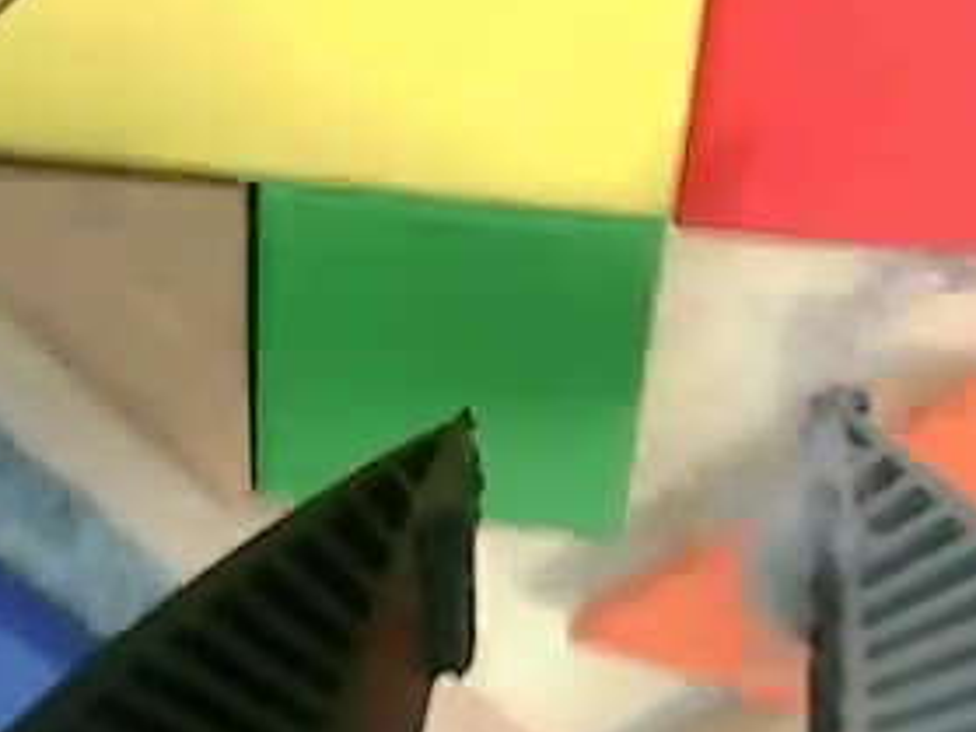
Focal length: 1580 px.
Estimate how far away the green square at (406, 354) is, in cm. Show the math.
Real size ≈ 3.6 cm
Edge pixels: (252, 339), (642, 377)
Size in pixels = sqrt((642 - 252)^2 + (377 - 339)^2) = 392 px
Distance from the camera = focal length * real size / size in pixels = 1580 * 3.6 / 392 = 14.5 cm
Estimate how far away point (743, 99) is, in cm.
13.1
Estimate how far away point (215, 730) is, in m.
0.096
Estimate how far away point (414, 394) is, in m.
0.145
